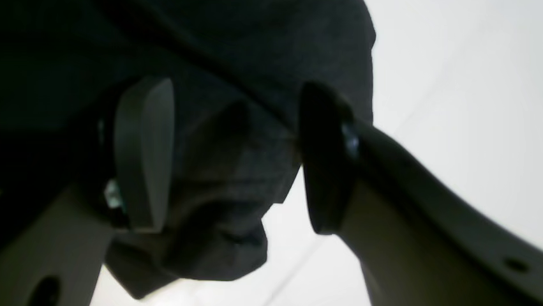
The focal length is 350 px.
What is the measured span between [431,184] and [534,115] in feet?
0.90

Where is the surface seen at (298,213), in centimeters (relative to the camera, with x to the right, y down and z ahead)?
(1.5, 3.6, 21.4)

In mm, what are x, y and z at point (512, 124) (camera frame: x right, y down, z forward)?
(176, -21, 278)

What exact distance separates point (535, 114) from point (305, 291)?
22.2cm

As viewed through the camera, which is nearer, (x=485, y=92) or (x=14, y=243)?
(x=14, y=243)

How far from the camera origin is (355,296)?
0.786 feet

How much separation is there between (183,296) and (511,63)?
0.28 metres

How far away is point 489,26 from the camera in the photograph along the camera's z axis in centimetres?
25.7

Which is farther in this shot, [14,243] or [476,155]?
[476,155]

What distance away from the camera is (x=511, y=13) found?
0.870 ft

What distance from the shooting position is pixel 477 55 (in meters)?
0.26

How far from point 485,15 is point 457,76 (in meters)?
0.05

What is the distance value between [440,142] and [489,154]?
4.8 centimetres

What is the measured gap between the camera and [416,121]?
0.24 m

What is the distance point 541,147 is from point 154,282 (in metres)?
0.30

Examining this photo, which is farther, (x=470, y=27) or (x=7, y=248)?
(x=470, y=27)

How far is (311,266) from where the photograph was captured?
0.22m

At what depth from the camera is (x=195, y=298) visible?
0.19 m

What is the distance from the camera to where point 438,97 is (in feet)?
0.81

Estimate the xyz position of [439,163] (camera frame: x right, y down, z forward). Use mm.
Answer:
(113, 7, 253)

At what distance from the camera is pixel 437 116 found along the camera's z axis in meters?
0.25
